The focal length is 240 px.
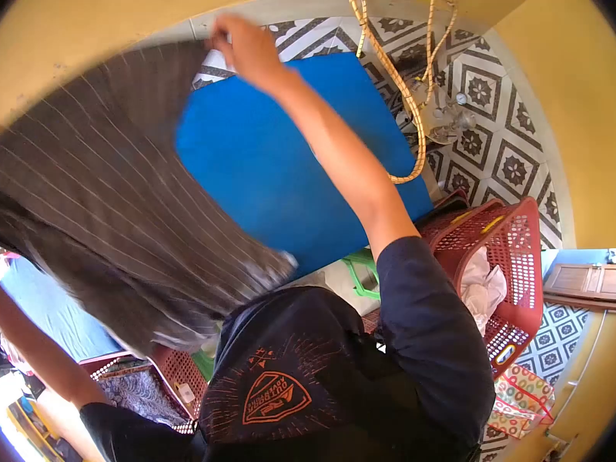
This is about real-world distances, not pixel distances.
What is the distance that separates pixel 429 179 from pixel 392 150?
1.072 m

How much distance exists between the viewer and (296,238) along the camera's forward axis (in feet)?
1.938

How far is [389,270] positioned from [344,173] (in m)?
0.140

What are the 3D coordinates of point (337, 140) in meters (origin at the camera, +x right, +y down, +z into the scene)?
(0.038, -0.114, 0.285)

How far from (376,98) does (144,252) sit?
824 millimetres

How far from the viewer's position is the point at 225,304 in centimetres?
56.4

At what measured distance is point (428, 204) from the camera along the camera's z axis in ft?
2.482

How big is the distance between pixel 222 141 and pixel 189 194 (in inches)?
4.66

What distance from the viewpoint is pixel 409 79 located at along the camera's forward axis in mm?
1054

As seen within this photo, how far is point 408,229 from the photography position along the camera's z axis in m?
0.292

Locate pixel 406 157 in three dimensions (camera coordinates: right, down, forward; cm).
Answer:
(33.5, -24.7, 73.4)

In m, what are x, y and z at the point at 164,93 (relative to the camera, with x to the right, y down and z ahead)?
(-0.206, -0.196, 0.253)

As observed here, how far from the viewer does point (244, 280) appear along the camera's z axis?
1.849 feet

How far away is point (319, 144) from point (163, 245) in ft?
1.029

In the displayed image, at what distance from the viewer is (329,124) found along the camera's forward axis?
0.277 metres

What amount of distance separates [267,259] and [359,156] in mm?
372

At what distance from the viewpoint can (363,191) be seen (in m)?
0.306

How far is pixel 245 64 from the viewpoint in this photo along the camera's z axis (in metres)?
0.236
